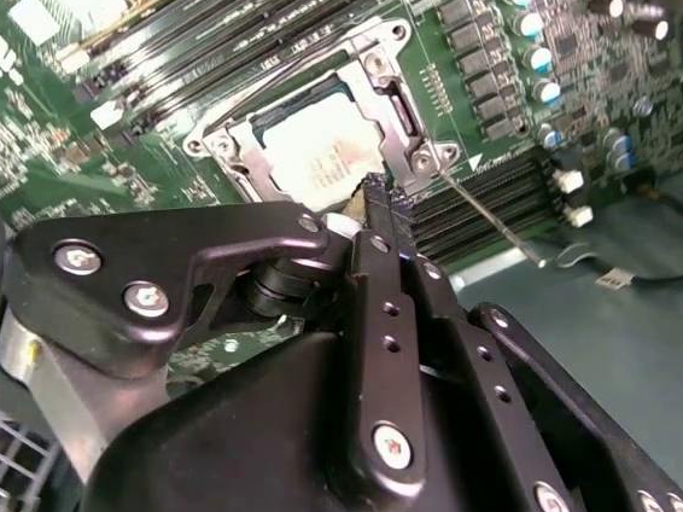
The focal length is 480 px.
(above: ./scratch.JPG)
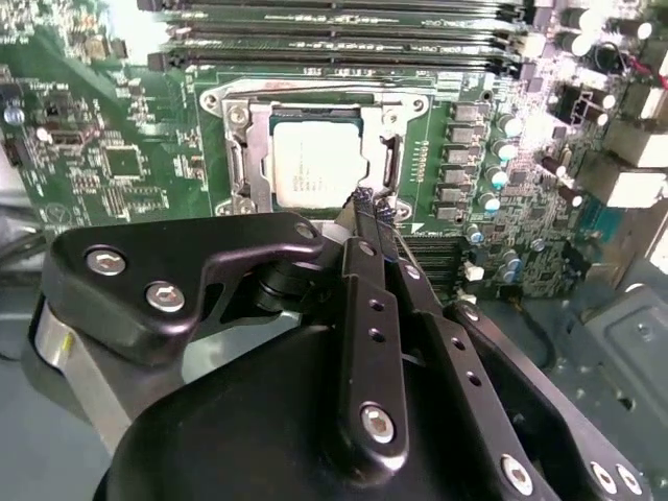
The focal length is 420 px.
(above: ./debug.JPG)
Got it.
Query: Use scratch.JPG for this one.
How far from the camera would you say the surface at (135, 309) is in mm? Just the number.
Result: 68
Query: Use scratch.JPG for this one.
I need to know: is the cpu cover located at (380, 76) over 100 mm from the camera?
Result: Yep
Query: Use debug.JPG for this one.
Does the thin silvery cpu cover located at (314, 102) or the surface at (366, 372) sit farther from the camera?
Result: thin silvery cpu cover located at (314, 102)
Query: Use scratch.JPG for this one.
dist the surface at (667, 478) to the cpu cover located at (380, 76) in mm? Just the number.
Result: 152
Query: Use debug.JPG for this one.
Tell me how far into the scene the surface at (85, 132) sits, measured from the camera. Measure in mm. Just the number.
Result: 182
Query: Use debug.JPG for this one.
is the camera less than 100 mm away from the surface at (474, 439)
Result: Yep
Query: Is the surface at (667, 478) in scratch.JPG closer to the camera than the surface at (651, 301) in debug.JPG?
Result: Yep
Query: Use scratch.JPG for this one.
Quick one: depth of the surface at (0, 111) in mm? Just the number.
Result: 186
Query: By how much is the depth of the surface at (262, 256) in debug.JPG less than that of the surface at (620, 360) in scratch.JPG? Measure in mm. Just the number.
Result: 79
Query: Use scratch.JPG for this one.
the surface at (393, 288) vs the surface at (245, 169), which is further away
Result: surface at (245, 169)
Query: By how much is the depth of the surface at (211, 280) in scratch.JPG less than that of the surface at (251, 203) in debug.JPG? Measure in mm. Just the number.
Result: 115
